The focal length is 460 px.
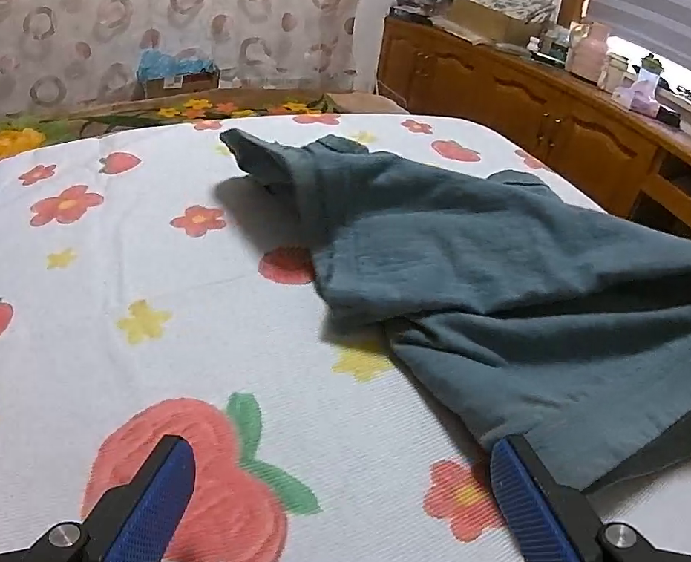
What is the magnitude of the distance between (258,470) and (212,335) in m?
0.067

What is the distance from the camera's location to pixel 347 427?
0.541 ft

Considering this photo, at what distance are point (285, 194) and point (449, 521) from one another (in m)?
0.211

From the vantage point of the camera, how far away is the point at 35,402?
14.7 cm

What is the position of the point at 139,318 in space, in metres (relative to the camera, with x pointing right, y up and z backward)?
(-0.092, -0.015, -0.191)

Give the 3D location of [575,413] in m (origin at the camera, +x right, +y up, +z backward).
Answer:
(0.087, -0.048, -0.153)

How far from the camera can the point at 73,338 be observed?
0.176 meters

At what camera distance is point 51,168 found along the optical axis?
29.7cm

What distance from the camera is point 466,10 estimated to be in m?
1.525

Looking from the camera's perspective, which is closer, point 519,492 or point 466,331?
point 519,492

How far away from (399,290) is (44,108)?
6.160 feet

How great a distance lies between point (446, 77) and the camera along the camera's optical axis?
63.54 inches

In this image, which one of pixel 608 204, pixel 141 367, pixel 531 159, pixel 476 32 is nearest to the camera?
pixel 141 367

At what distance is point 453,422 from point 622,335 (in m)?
0.092

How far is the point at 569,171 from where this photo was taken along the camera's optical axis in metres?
1.231

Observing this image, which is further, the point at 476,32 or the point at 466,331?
the point at 476,32

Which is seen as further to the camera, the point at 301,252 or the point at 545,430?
the point at 301,252

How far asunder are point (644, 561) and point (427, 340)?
141 mm

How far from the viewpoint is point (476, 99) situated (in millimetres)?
1504

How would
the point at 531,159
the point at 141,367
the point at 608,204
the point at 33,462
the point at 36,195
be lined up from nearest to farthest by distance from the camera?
the point at 33,462 < the point at 141,367 < the point at 36,195 < the point at 531,159 < the point at 608,204

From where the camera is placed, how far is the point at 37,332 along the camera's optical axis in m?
0.174

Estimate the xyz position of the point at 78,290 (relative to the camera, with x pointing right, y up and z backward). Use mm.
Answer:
(-131, -2, -199)

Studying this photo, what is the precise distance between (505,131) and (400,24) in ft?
2.537
